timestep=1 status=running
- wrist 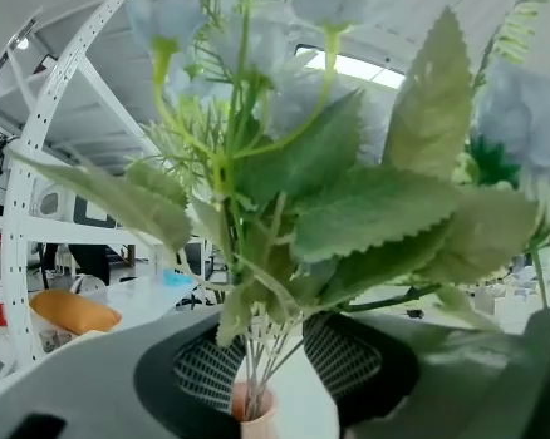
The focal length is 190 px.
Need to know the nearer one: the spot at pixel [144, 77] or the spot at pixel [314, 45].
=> The spot at pixel [144, 77]
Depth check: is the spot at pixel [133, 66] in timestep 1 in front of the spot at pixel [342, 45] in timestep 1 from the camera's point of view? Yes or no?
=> Yes
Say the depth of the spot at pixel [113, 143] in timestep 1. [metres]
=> 0.675 meters
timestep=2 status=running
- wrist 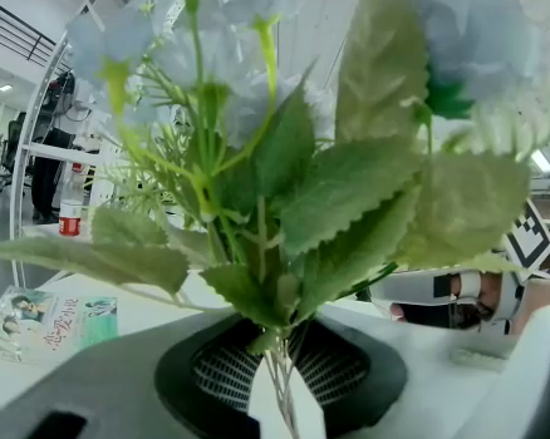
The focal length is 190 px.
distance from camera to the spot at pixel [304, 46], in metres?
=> 1.683 meters
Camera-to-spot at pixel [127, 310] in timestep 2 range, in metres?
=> 0.276 meters
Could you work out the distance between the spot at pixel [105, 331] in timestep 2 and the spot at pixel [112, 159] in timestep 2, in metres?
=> 0.384 meters
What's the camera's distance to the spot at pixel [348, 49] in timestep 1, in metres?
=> 1.482 meters
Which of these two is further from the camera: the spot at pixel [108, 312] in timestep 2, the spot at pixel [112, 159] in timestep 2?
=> The spot at pixel [112, 159] in timestep 2
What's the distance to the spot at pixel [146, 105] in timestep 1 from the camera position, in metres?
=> 0.965 meters
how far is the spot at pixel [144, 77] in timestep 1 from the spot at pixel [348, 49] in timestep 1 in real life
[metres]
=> 1.916 meters
